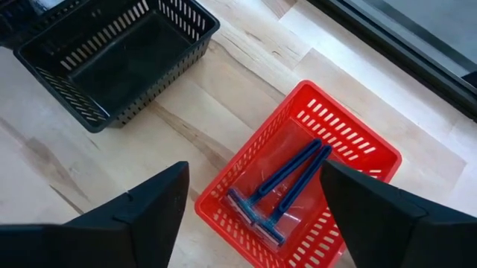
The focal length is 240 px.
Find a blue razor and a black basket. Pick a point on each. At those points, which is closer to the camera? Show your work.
Blue razor: at (242, 204), depth ~ 22.4 cm
Black basket: at (109, 56), depth ~ 27.3 cm
Comparison: 22.4 < 27.3
Closer: blue razor
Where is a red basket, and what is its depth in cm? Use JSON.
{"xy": [308, 117], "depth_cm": 25.3}
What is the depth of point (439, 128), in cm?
28.2
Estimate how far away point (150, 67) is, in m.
0.274
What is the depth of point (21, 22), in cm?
27.4
